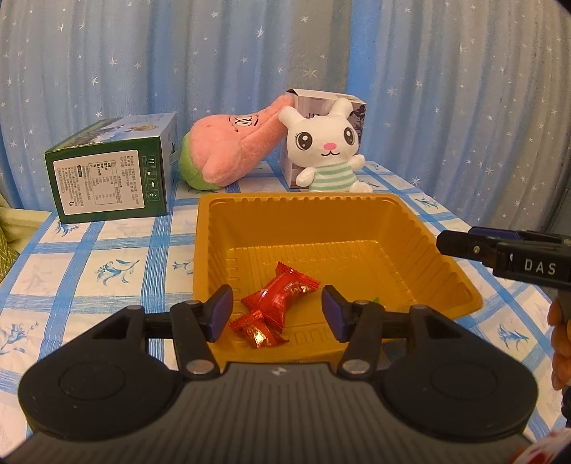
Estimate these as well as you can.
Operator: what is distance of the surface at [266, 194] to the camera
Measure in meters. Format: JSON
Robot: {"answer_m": 0.325}
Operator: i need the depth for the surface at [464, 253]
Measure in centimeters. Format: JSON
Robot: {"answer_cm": 16.9}
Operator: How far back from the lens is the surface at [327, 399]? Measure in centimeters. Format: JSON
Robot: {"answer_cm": 4.9}
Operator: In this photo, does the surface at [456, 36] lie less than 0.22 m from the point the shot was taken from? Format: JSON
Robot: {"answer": false}
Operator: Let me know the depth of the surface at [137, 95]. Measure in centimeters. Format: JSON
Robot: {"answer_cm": 59.3}
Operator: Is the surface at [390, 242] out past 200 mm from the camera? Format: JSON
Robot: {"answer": true}
